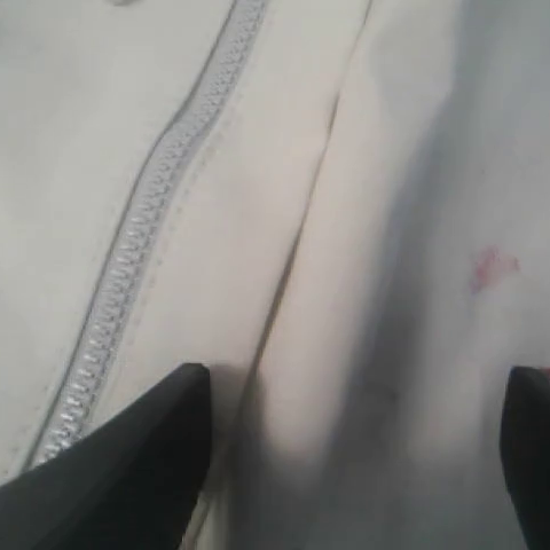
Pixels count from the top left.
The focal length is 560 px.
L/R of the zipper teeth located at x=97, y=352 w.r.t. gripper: Left
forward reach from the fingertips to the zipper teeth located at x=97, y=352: 0.3 in
